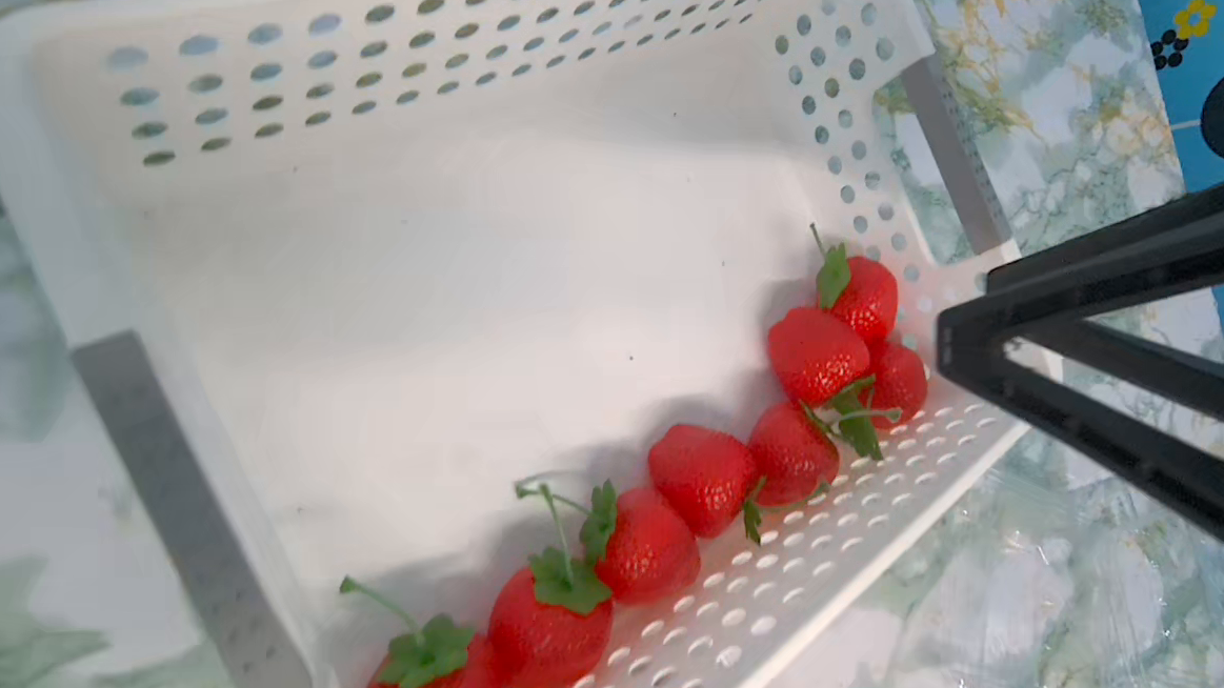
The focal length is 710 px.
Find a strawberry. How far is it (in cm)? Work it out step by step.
Pixel: (437, 687)
Edge pixels: (373, 675), (496, 655)
Apparent size = √((496 − 373)² + (675 − 655)²) = 125 px
True size ≈ 3.6 cm
Distance = focal length × true size ÷ apparent size = 710 × 3.6 ÷ 125 = 20.4 cm
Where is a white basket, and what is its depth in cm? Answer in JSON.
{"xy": [458, 254], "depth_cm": 26.5}
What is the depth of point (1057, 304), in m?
0.153
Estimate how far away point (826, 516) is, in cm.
27.6
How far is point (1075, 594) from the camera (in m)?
0.414
